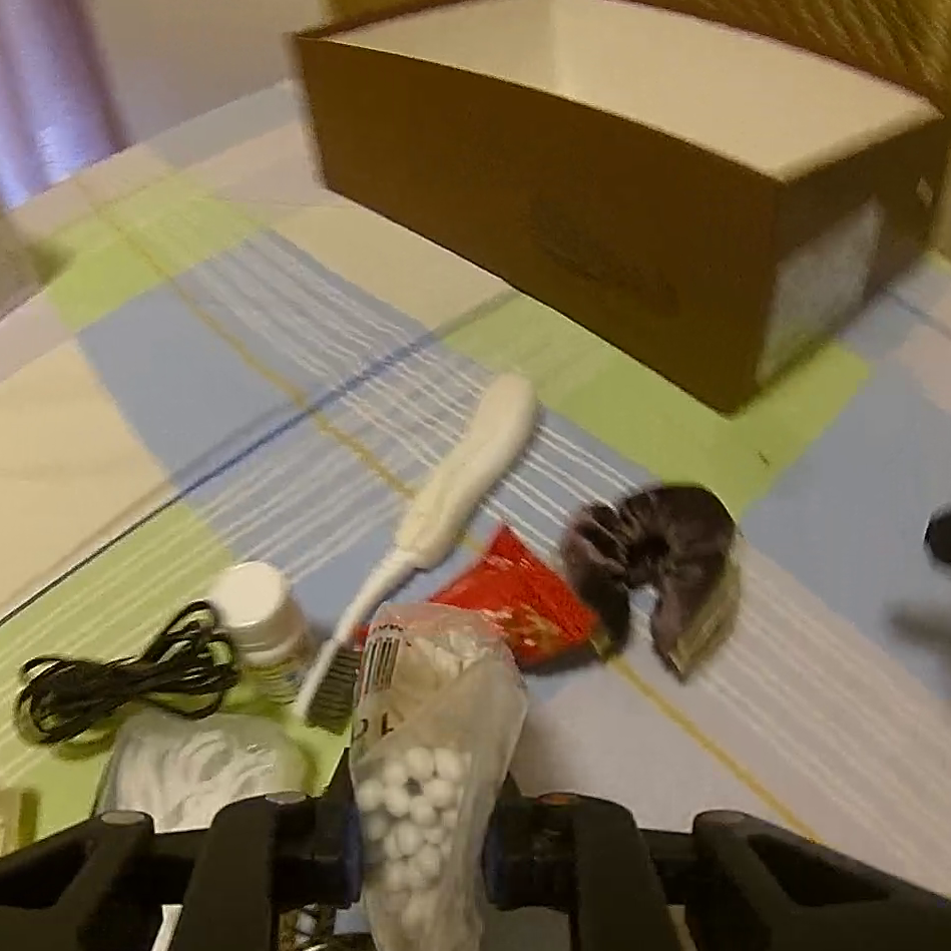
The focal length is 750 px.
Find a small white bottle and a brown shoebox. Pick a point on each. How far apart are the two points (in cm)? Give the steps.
Small white bottle: pixel (253, 599), depth ≈ 21.9 cm
Brown shoebox: pixel (698, 187), depth ≈ 23.7 cm
Difference across the image ≈ 21.6 cm
Depth difference = 23.7 − 21.9 = 1.8 cm
Total distance = √(difference across the image² + depth difference²) = √(21.6² + 1.8²) = 21.7 cm
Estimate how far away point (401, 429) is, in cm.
32.1
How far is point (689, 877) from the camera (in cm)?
9.2
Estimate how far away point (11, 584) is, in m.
0.295
